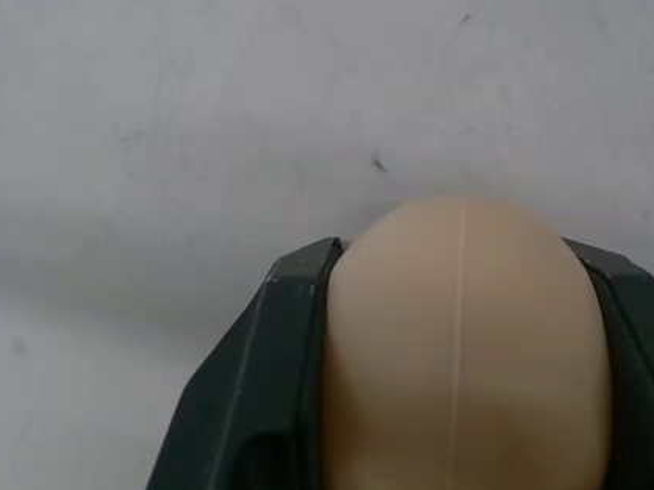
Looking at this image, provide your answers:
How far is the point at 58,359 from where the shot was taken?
10.8cm

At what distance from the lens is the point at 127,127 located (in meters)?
0.118

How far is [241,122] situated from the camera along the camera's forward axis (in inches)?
4.52

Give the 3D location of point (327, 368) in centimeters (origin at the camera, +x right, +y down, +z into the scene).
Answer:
(0.0, 1.4, 7.2)

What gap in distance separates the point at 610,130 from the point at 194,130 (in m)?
0.076

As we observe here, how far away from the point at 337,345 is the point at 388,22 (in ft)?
0.233

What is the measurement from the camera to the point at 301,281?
0.267 feet

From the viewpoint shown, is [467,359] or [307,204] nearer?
[467,359]

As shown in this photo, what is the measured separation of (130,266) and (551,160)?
7.6 centimetres

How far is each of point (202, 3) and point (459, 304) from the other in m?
0.086

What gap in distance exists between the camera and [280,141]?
0.369 ft

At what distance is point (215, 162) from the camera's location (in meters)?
0.113

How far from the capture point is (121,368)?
4.14 inches

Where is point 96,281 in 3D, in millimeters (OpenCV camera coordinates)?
(-40, 6, 110)

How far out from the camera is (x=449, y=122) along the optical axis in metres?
0.109

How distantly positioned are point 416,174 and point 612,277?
0.040m

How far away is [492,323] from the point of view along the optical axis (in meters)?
0.068

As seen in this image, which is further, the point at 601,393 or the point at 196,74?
the point at 196,74

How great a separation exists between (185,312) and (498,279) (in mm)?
56

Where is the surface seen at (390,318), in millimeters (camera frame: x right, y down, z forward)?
(7, 8, 71)

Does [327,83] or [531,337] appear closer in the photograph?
[531,337]
